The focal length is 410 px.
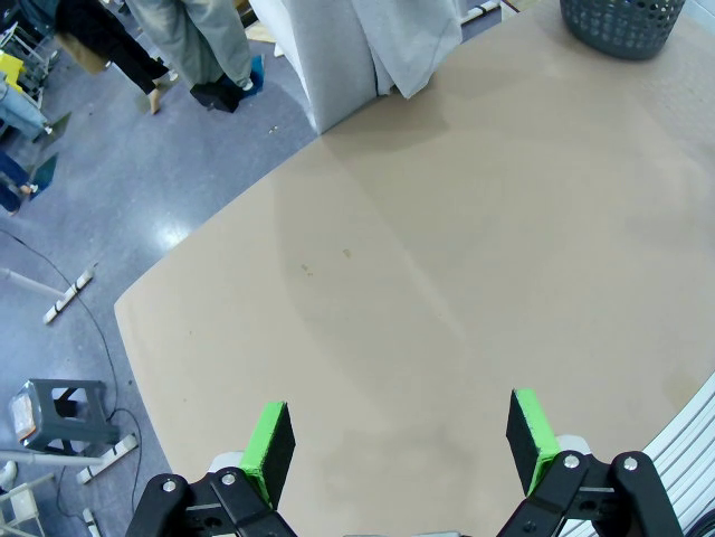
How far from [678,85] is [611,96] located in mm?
145

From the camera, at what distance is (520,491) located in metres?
0.361

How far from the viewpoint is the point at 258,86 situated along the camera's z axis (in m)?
1.933

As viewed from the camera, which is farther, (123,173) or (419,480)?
(123,173)

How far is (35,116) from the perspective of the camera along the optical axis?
2418 millimetres

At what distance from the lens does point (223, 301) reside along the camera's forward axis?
533mm

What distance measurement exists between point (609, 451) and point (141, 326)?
2.144 ft

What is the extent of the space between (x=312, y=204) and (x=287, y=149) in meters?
1.295

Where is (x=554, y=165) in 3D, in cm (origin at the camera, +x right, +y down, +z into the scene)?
(25.3, -13.7, 46.1)

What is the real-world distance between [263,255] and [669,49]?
2.477ft

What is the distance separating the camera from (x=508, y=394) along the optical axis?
39.9cm

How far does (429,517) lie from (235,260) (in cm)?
41.3

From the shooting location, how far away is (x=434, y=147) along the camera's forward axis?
0.517 meters

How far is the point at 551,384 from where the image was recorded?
388 mm

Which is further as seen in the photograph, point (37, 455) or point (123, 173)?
point (123, 173)

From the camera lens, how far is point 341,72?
19.51 inches

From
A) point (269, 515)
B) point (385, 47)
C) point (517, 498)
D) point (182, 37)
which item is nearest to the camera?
point (269, 515)

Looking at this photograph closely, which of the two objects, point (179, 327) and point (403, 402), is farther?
point (179, 327)

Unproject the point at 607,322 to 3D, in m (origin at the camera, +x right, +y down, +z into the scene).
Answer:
(0.280, 0.056, 0.388)

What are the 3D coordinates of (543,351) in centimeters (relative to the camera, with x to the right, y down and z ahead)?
(20.3, 8.6, 40.1)

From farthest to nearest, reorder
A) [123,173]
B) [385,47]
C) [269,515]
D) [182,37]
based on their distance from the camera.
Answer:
[123,173] → [182,37] → [385,47] → [269,515]

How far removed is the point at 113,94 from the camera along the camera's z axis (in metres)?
2.399

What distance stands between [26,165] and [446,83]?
3.664 metres
